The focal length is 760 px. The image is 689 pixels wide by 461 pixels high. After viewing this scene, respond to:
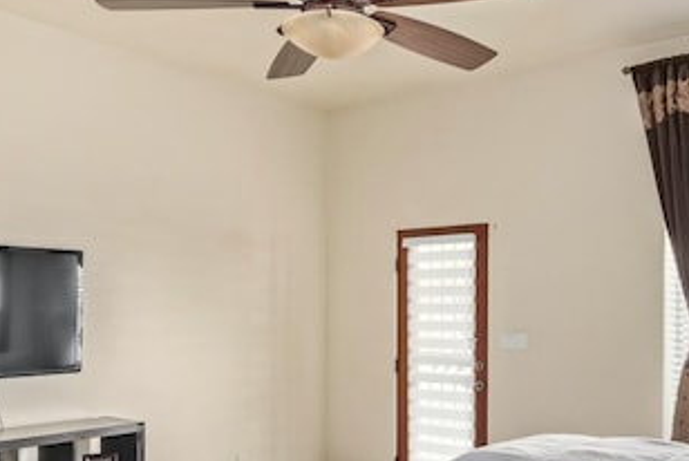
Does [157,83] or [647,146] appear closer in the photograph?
[647,146]

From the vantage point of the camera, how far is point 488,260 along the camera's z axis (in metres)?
4.84

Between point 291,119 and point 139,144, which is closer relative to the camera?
point 139,144

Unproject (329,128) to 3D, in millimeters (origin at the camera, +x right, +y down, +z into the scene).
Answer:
(-84, -756, 5936)

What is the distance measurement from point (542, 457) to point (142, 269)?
10.0 feet

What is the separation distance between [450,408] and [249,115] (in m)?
2.41

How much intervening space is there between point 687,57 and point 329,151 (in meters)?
2.75

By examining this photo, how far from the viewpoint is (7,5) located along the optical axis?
424 cm

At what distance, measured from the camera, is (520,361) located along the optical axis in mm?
4617

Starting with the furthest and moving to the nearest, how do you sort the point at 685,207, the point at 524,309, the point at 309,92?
the point at 309,92 → the point at 524,309 → the point at 685,207

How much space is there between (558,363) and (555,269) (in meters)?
0.57

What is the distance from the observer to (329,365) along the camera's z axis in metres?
5.75

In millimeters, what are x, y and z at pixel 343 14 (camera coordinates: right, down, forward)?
(10, -682, 2530)

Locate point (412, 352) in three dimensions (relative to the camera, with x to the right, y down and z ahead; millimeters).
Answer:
(482, 850, 5227)

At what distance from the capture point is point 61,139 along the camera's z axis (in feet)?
14.8

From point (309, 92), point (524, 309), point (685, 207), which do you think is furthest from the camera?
point (309, 92)

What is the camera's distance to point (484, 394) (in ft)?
15.7

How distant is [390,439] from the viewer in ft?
17.4

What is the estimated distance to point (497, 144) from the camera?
16.0ft

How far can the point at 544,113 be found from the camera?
184 inches

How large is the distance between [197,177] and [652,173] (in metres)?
2.81

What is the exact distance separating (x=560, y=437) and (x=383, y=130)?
10.6 ft
